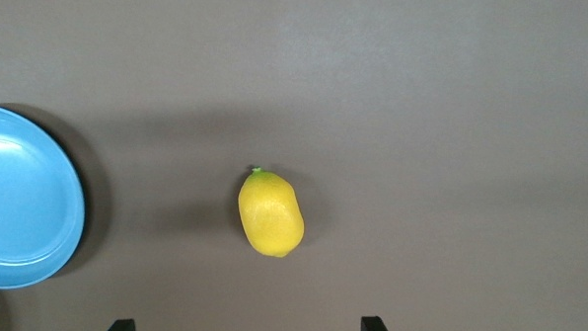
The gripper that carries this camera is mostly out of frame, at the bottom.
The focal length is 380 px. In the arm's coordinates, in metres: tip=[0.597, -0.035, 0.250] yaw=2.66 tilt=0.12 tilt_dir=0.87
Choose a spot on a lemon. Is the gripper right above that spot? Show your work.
Lemon: at (270, 216)
Spot straight below the gripper: (266, 198)
Error right in the image ≈ 0.004 m
Error up in the image ≈ -0.016 m
Image right, in the arm's axes = (cos(yaw), sin(yaw)) = (cos(2.66), sin(2.66)) = (-0.886, 0.463)
Image up, in the arm's axes = (-sin(yaw), cos(yaw)) = (-0.463, -0.886)
Move = error right × image right + error up × image up = 0.004 × (-0.886, 0.463) + (-0.016) × (-0.463, -0.886) = (0.004, 0.016) m
Goal = tip + move = (0.597, -0.035) + (0.004, 0.016) = (0.601, -0.019) m
Distance to move = √(0.004² + 0.016²) = 0.016 m
Lined up (within 0.02 m)? 0.016 < 0.02, so yes
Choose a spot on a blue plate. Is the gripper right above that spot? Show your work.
Blue plate: at (19, 187)
Spot straight below the gripper: (266, 198)
Error right in the image ≈ -0.267 m
Error up in the image ≈ 0.001 m
Image right, in the arm's axes = (cos(yaw), sin(yaw)) = (cos(2.66), sin(2.66)) = (-0.886, 0.463)
Image up, in the arm's axes = (-sin(yaw), cos(yaw)) = (-0.463, -0.886)
Move = error right × image right + error up × image up = -0.267 × (-0.886, 0.463) + 0.001 × (-0.463, -0.886) = (0.236, -0.125) m
Goal = tip + move = (0.597, -0.035) + (0.236, -0.125) = (0.833, -0.160) m
Distance to move = √(0.236² + (-0.125)²) = 0.267 m
Lined up (within 0.02 m)? 0.267 ≥ 0.02, so no
